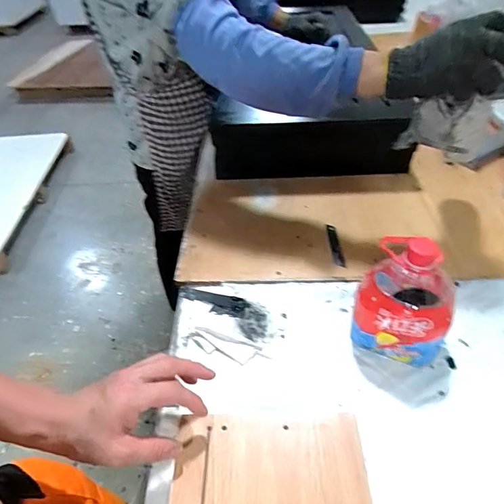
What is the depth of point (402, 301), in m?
0.412
